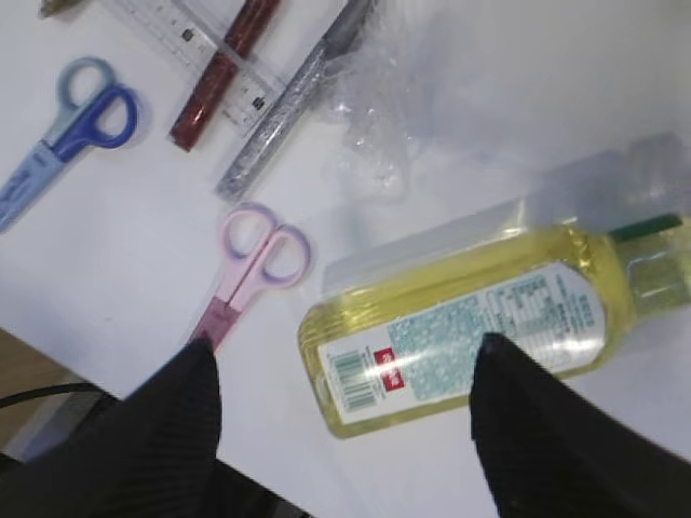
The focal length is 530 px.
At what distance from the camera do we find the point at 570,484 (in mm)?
74

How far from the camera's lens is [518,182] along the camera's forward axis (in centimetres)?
27.1

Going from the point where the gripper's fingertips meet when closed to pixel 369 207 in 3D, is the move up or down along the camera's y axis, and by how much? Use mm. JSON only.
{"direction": "up", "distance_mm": 42}

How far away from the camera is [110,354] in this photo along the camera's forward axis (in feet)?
1.059

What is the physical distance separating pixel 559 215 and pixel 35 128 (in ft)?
0.974

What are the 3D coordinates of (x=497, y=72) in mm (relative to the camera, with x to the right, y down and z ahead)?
(75, -83, 265)

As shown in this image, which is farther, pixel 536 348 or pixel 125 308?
pixel 125 308

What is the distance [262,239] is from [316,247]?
30 millimetres

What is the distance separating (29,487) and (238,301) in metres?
0.234

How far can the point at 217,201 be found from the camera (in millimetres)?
298

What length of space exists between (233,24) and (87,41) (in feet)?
0.298

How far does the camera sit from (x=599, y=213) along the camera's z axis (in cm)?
26.6

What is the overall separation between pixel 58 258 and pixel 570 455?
1.048 ft

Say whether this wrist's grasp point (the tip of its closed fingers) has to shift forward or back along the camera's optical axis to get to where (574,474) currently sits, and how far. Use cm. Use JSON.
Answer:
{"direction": "back", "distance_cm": 4.8}

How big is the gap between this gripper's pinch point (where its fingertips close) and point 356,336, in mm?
113

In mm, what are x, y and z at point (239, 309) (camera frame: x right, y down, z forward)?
(-61, 40, 299)

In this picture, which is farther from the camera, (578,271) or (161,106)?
(161,106)

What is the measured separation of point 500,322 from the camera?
0.718 ft

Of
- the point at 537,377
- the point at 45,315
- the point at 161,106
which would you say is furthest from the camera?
the point at 45,315

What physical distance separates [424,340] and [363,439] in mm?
110

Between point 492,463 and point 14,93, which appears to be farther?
point 14,93

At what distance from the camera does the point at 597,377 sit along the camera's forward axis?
0.911 ft

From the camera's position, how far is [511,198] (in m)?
0.272

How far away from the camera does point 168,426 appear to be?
0.291 feet

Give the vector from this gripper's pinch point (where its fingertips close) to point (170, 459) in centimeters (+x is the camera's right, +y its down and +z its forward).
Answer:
(-2.9, 1.1, -3.2)

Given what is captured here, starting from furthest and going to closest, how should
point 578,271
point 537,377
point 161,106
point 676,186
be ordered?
point 161,106, point 676,186, point 578,271, point 537,377

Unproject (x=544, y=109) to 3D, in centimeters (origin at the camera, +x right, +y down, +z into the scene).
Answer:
(9.8, -6.4, 26.4)
